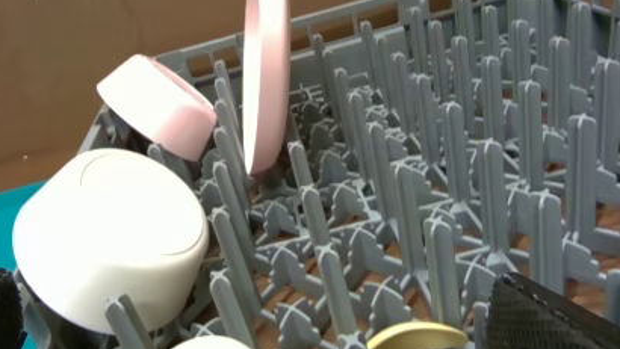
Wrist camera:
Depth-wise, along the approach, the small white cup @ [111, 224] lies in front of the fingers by 6.0in.
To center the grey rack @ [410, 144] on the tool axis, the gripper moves 5.4in right and 5.2in down.
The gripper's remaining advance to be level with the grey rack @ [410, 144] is 12.5in.
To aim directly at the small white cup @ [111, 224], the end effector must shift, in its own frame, down.
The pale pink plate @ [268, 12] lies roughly 10.3in from the fingertips.
